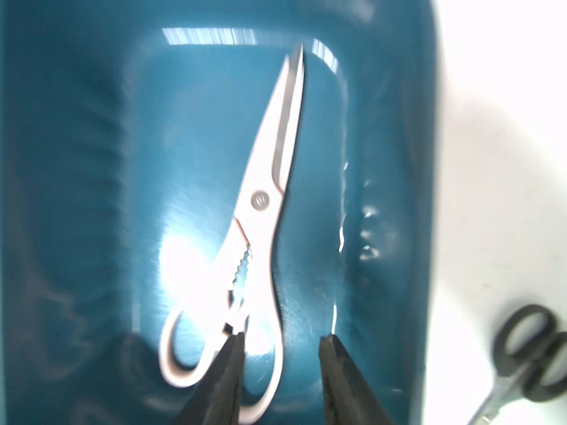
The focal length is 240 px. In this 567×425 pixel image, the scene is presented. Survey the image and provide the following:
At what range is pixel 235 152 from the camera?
147 mm

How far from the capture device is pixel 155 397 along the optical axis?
145mm

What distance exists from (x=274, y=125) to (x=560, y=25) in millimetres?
200

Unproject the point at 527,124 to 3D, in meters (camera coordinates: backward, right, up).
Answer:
(-0.162, 0.162, 0.055)

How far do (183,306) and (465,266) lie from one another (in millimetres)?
188

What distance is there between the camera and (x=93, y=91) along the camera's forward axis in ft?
0.39

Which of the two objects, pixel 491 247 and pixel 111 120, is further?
pixel 491 247

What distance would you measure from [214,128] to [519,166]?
0.663 feet

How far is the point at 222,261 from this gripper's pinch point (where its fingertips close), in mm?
69

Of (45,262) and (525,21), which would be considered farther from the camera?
(525,21)

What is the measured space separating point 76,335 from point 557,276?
29.9 cm

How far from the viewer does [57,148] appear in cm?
10.7

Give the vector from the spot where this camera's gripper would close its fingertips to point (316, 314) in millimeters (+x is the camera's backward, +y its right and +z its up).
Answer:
(-61, 23, -12)

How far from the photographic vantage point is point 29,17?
0.295ft

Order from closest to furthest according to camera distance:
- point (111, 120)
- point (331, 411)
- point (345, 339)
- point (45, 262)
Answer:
point (331, 411) < point (45, 262) < point (111, 120) < point (345, 339)

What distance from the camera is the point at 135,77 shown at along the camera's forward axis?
0.14 meters

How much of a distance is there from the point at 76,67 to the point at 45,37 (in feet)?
0.05

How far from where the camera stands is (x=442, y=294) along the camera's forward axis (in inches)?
6.43

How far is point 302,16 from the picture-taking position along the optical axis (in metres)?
0.13

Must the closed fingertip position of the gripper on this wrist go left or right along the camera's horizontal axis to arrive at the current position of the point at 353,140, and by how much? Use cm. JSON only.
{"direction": "right", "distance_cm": 4.5}

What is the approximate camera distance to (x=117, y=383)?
136mm

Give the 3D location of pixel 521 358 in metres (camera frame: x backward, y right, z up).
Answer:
(-0.168, 0.164, -0.094)

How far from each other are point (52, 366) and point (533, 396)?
0.958 feet

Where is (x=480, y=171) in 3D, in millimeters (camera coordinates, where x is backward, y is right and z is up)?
(-162, 130, 25)

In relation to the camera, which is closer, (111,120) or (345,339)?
(111,120)

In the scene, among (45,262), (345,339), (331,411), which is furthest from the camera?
(345,339)

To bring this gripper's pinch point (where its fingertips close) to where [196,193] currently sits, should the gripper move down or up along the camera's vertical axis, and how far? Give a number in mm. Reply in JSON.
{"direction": "up", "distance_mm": 61}
